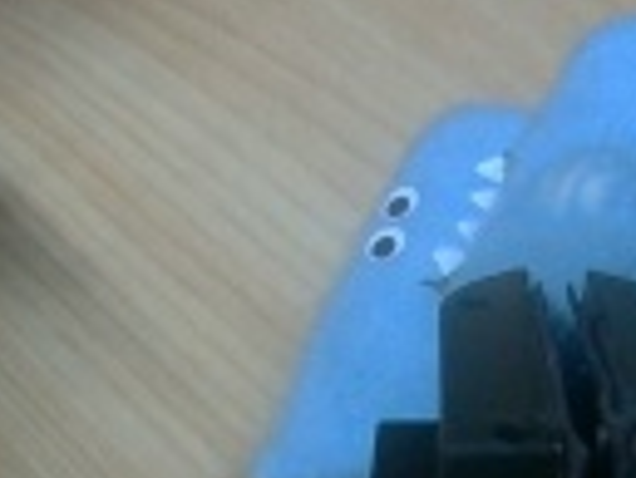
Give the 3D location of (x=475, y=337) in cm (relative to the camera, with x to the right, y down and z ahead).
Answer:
(1.4, 0.9, 9.4)

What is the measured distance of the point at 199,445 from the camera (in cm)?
19.6

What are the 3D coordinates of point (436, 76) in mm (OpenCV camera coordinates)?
(27, -36, 240)

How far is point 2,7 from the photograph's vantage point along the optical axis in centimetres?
28.2

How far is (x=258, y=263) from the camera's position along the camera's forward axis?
0.715ft

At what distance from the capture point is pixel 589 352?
0.308 feet

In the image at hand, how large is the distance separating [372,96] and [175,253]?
0.056 m

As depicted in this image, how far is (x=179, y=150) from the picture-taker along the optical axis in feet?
0.790

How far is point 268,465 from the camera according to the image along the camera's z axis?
0.618 feet

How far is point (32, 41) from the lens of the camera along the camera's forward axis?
0.893 feet

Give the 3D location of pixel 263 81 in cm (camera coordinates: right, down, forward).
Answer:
(-1.1, -3.5, 24.9)

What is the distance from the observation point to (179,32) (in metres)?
0.264

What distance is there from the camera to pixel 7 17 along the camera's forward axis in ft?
0.915

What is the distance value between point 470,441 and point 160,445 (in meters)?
0.129

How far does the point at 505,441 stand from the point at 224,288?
142mm

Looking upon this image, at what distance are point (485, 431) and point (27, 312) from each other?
160mm

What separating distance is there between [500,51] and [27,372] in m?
0.121
